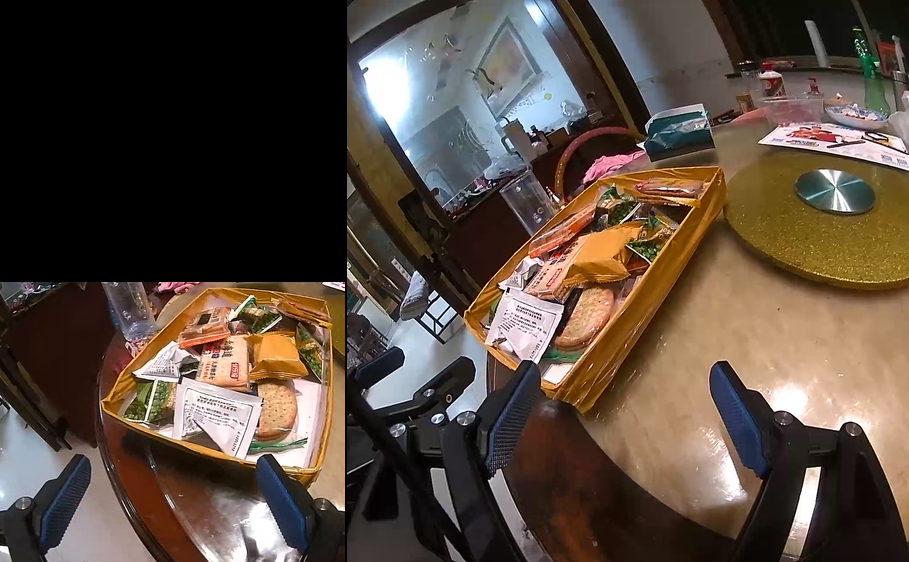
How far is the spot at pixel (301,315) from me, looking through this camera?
Approximately 23.2 cm
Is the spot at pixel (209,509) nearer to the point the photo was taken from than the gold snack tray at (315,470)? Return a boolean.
False
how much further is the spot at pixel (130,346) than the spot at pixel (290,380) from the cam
Approximately 15.4 cm
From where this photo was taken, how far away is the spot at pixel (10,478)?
Approximately 131.0 cm
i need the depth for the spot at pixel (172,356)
Approximately 25.5 cm
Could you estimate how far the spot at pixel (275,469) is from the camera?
Approximately 9.5 cm
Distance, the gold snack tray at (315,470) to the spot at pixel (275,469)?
Approximately 7.0 cm
